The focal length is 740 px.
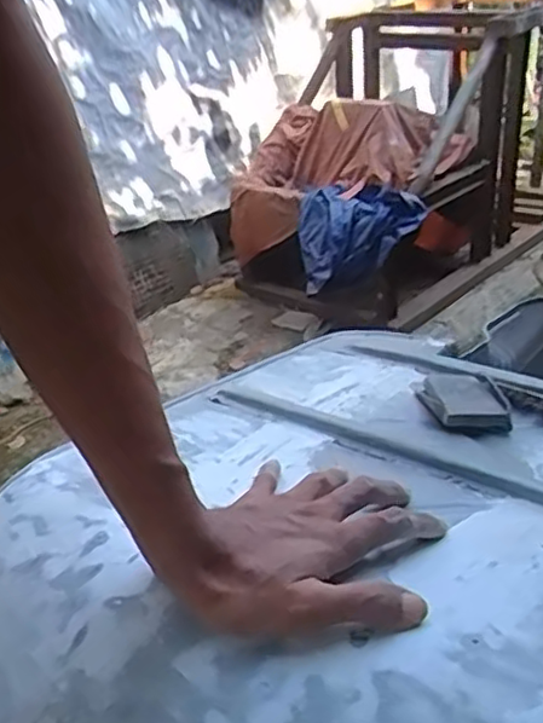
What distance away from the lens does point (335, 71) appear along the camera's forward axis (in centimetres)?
225.3

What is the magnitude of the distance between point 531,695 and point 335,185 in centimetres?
165.2

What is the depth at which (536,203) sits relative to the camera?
7.641 ft

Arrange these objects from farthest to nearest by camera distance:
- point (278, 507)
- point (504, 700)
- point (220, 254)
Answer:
point (220, 254) → point (278, 507) → point (504, 700)

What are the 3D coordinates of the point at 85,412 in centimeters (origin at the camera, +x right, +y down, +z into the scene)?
(-9.2, 2.6, 36.5)

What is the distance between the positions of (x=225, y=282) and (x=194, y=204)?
0.819ft

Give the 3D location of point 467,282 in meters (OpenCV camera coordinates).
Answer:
(0.560, -0.223, 2.133)

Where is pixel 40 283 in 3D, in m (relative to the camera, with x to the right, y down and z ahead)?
(-0.104, -0.035, 0.338)

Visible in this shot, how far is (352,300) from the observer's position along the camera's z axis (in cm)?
193.0

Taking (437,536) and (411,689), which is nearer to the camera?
(411,689)

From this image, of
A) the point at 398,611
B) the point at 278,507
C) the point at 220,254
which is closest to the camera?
the point at 398,611

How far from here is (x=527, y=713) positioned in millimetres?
337

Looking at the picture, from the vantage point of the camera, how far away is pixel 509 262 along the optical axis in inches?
85.79

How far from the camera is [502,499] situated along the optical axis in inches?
20.64

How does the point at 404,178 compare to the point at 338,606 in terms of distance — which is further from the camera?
the point at 404,178

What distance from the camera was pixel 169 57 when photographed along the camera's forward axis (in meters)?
2.069

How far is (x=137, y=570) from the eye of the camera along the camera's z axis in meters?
0.437

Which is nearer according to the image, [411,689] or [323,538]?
[411,689]

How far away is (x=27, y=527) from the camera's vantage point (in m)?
0.487

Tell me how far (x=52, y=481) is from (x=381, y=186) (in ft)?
4.577

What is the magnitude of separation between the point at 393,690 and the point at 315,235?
154.4cm

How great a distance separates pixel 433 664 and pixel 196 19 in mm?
2037

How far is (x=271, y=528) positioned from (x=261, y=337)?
1489mm
